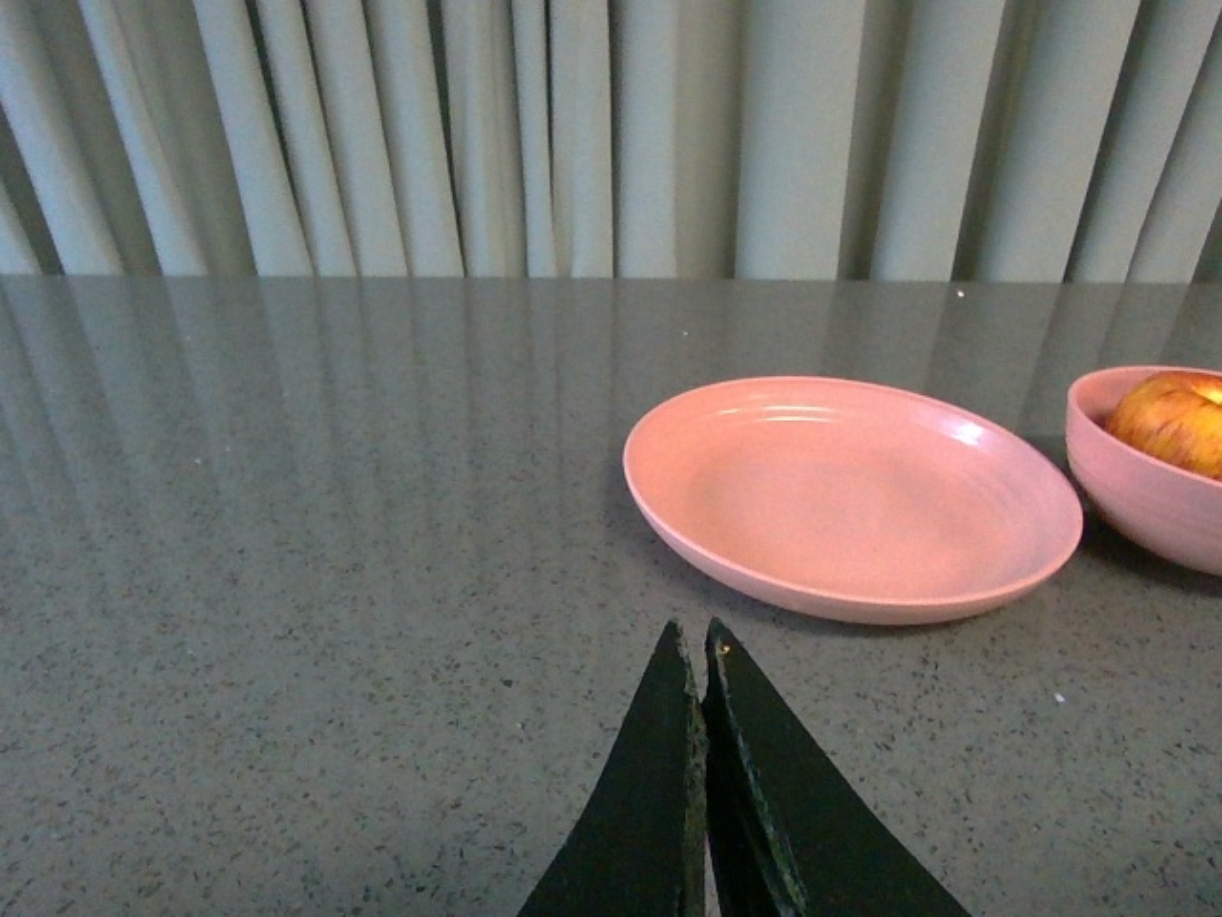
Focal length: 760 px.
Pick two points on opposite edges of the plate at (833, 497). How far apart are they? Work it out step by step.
Actual size: about 18.3 cm
Edges: (625, 456), (1076, 546)
Apparent size = sqrt((1076 - 625)^2 + (546 - 456)^2) = 460 px
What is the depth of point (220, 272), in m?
0.73
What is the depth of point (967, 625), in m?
0.29
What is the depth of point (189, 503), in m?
0.36
